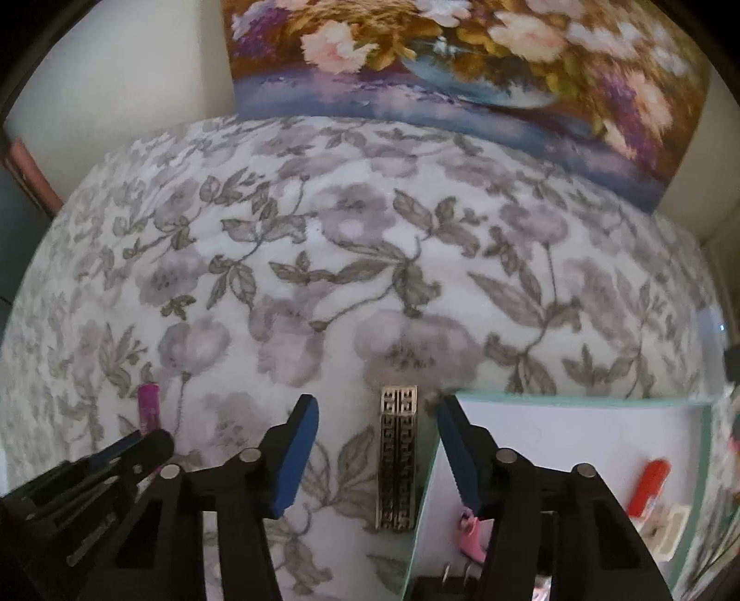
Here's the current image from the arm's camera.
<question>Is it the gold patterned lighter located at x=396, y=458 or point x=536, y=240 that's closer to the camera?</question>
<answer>the gold patterned lighter located at x=396, y=458</answer>
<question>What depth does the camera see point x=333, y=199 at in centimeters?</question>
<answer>21.8 centimetres</answer>
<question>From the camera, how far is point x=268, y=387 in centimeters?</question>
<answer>16.4 centimetres</answer>
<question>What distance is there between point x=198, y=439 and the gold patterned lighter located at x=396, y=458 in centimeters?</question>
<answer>12.8 centimetres</answer>
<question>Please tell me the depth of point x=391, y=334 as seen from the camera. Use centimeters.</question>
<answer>17.5 centimetres</answer>
